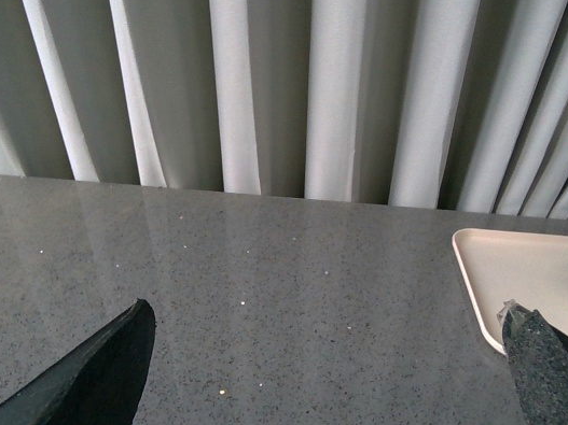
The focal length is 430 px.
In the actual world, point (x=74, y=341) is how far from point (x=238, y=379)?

16.8 cm.

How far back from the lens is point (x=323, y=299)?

46.8 cm.

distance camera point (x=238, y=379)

37.5 cm.

